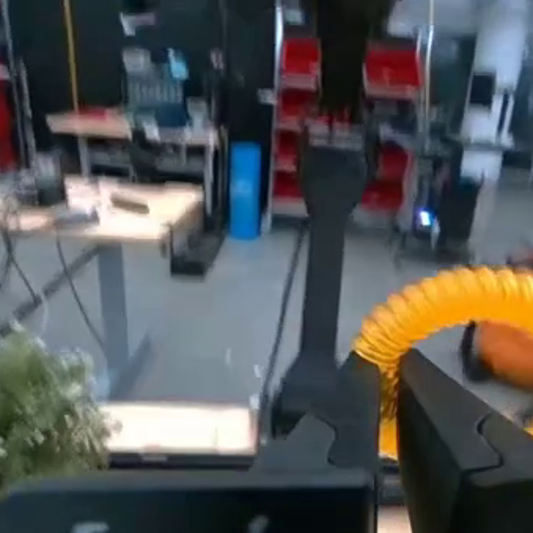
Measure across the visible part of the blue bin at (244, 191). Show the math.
True size: about 75.7 cm
Edge pixels: (245, 143), (245, 239)
Size in pixels = 239 - 143 = 96 px
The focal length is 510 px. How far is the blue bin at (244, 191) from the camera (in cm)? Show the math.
Depth = focal length * true size / size in pixels = 510 * 75.7 / 96 = 402.2 cm
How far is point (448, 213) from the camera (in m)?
3.979
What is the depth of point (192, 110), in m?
4.203
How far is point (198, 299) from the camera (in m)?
3.040
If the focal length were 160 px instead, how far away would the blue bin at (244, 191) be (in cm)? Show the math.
Depth = focal length * true size / size in pixels = 160 * 75.7 / 96 = 126.2 cm
